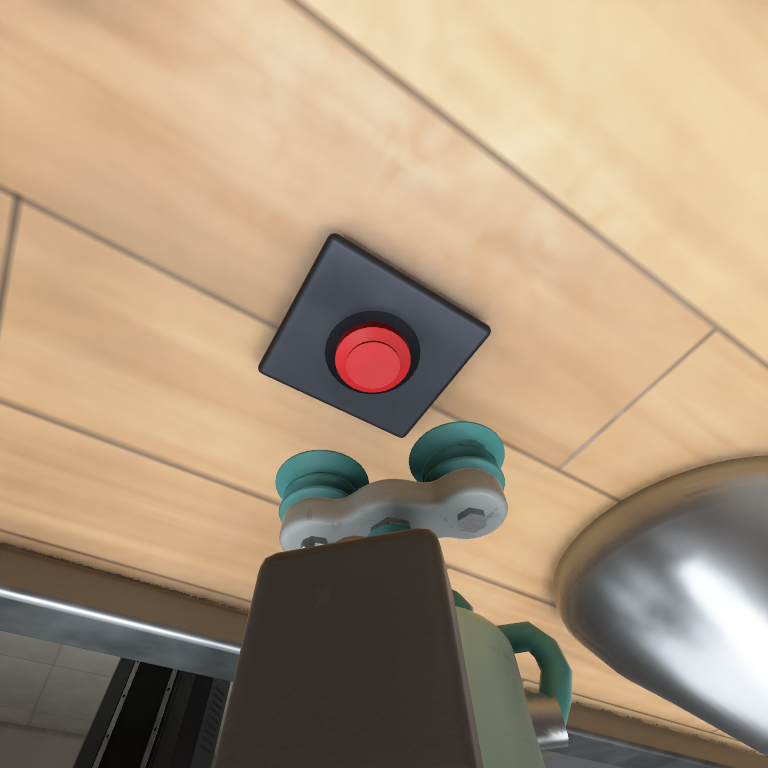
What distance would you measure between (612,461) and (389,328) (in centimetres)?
20.0

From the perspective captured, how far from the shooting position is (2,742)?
95.96 inches

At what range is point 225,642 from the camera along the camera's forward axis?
36.5 centimetres

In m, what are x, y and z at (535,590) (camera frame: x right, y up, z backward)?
(0.138, -0.188, -0.394)

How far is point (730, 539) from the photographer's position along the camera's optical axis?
28.6 cm

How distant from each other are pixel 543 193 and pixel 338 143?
0.10 meters

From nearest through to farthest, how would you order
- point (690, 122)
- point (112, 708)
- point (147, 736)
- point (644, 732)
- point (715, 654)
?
1. point (690, 122)
2. point (715, 654)
3. point (644, 732)
4. point (147, 736)
5. point (112, 708)

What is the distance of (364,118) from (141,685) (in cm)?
102.6

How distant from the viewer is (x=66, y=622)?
1.094 feet

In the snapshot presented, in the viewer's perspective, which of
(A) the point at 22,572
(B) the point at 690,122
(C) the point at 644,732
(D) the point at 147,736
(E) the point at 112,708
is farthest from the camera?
(E) the point at 112,708

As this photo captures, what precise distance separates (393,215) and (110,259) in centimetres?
14.4

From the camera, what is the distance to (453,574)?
376 mm

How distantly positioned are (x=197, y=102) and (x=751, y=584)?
0.41 m

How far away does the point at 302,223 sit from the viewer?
21.3 centimetres

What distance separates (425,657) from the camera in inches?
2.21

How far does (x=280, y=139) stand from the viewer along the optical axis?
0.632 ft

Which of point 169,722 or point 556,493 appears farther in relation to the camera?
point 169,722

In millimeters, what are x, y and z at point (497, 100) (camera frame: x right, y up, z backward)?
(49, 123, -188)

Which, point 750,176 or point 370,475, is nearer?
point 750,176

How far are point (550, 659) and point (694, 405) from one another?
259mm

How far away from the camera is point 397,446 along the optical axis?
0.29m

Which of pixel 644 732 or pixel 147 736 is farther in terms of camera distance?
pixel 147 736

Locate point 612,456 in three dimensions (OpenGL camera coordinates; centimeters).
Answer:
(16.1, -5.1, -30.6)
